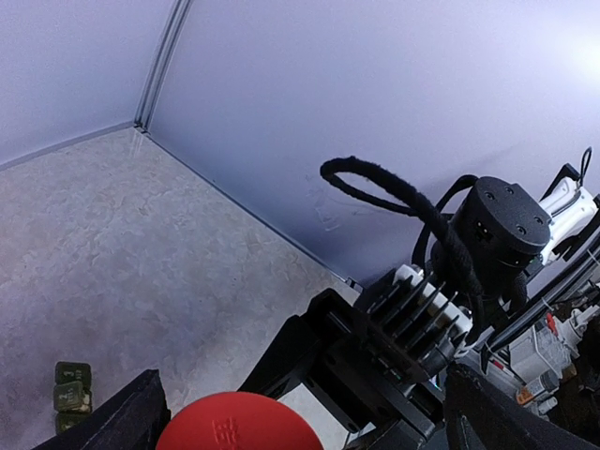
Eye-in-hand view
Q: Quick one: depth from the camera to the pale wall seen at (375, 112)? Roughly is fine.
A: Around 578 mm.
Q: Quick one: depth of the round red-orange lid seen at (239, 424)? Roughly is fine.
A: Around 80 mm.
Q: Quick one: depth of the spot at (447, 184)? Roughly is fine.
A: Around 581 mm.
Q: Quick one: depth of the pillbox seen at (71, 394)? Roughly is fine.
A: Around 240 mm.
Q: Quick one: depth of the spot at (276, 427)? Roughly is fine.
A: Around 81 mm.
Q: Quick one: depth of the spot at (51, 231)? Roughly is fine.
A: Around 397 mm.
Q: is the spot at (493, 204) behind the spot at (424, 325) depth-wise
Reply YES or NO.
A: YES.
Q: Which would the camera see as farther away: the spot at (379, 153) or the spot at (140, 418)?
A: The spot at (379, 153).
